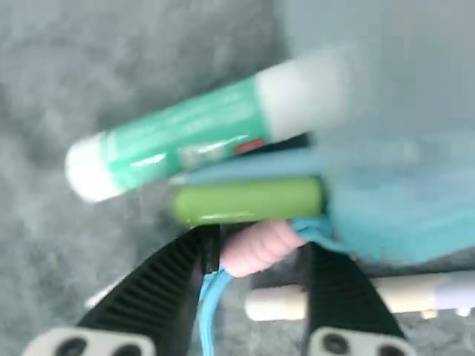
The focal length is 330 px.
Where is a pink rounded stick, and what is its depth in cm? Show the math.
Location: (260, 245)
Edge pixels: (248, 227), (271, 264)
Apparent size = √((271 - 248)² + (264 - 227)²) = 44 px
Real size ≈ 1.6 cm
Depth = focal length · real size / apparent size = 330 · 1.6 / 44 = 12.0 cm
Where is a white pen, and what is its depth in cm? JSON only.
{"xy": [407, 294], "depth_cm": 12.4}
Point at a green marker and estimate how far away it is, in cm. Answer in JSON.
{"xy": [249, 199], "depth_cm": 11.1}
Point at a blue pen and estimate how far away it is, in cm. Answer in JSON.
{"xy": [252, 169], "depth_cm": 11.2}
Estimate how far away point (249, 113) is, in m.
0.10
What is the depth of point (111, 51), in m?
0.10
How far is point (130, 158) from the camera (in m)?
0.10
